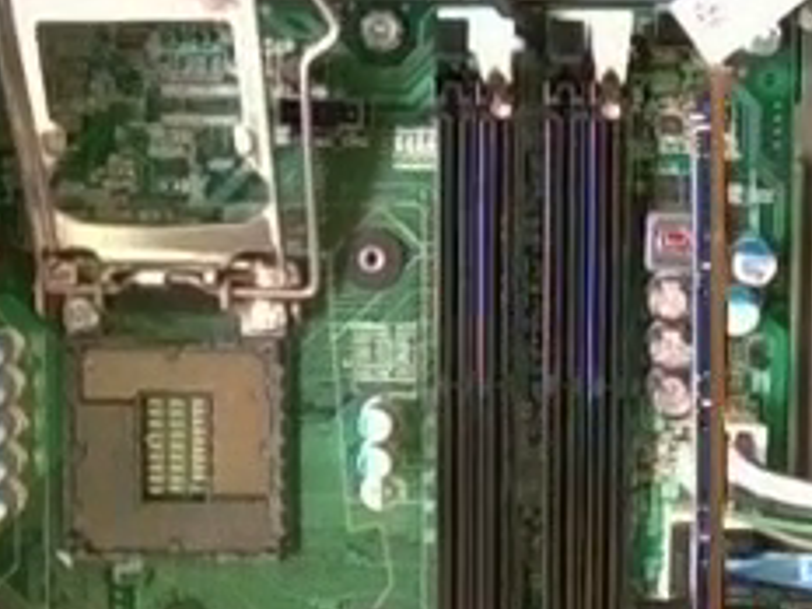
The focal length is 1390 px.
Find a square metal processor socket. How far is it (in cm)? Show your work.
Position in the image: (173, 421)
Endpoints: (71, 449), (281, 449)
Apparent size = 281 - 71 = 210 px
Actual size ≈ 4.0 cm
Depth = focal length * actual size / apparent size = 1390 * 4.0 / 210 = 26.5 cm
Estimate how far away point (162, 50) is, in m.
0.263
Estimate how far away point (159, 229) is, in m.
0.259
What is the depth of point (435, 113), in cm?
26.3
